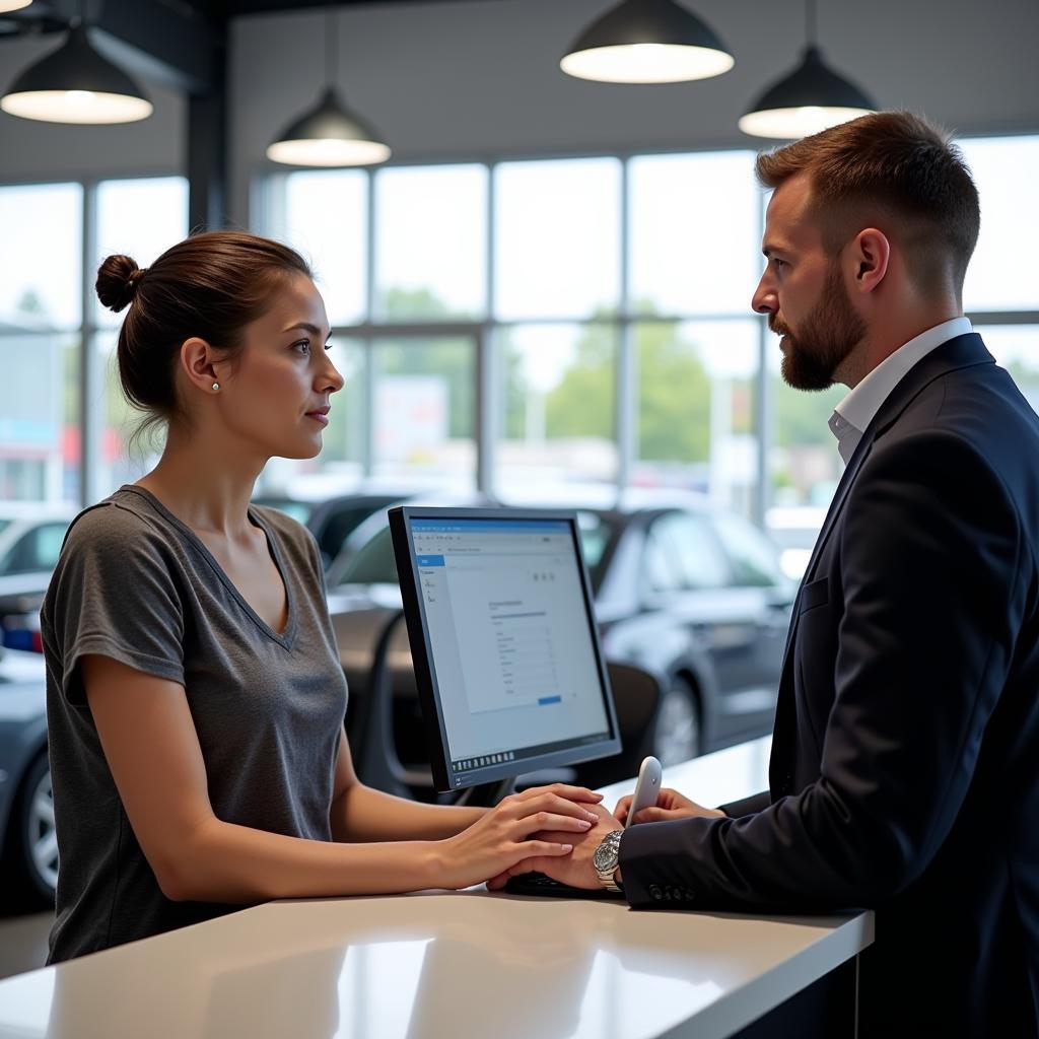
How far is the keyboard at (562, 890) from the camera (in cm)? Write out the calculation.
Opposite edges: (505, 884), (623, 893)
Physical size ≈ 14.4 cm
Apparent size = √((623 - 505)² + (893 - 884)²) = 118 px
Focal length ≈ 1550 px
Distance = focal length × physical size / apparent size = 1550 × 14.4 / 118 = 189.2 cm
